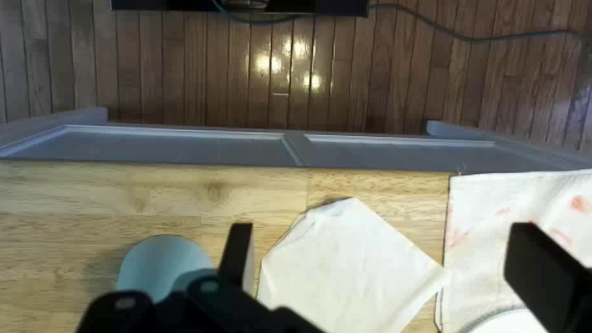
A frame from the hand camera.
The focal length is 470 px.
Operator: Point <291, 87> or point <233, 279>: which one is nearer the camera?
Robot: Point <233, 279>.
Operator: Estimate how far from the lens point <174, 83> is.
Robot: 52.0 inches.
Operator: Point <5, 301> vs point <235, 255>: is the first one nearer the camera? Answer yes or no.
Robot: No.
